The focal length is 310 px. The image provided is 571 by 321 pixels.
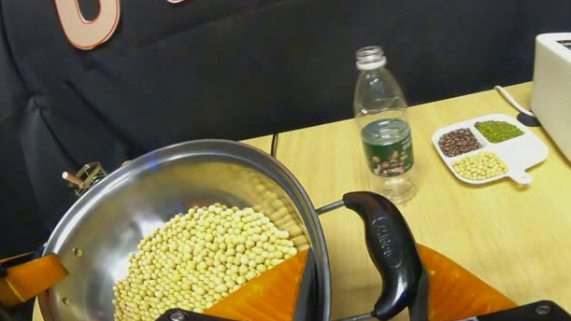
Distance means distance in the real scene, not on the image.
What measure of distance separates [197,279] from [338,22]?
1.816 ft

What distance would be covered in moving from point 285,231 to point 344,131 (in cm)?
37.8

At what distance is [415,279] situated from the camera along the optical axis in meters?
0.10

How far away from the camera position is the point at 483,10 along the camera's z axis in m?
0.45

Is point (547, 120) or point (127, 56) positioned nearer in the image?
point (547, 120)

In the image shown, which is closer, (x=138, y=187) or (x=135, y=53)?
(x=138, y=187)

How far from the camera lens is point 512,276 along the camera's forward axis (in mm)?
220

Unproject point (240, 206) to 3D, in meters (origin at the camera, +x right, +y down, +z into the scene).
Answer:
(-0.039, 0.045, 0.251)

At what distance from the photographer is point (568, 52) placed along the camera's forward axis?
22.8 cm

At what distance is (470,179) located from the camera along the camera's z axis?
12.95 inches

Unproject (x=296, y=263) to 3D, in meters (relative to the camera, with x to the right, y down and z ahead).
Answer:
(0.003, 0.054, 0.130)

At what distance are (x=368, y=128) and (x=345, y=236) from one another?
0.16m

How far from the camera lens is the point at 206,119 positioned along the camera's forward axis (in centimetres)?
70.1

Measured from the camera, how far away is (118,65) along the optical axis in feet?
2.03

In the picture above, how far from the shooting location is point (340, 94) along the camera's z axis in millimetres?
639

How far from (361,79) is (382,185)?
157 millimetres

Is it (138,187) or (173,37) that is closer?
(138,187)
